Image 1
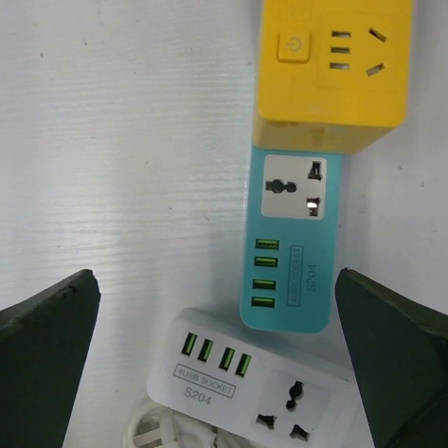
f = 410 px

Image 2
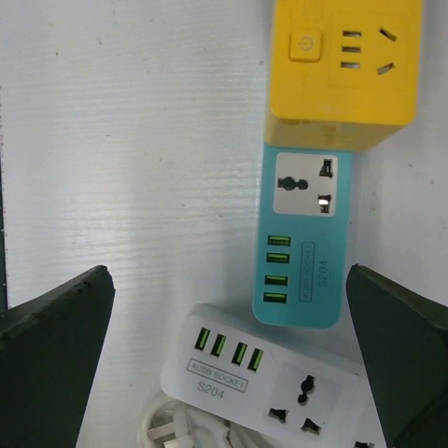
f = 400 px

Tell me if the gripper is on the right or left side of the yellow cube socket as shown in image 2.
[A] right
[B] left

B

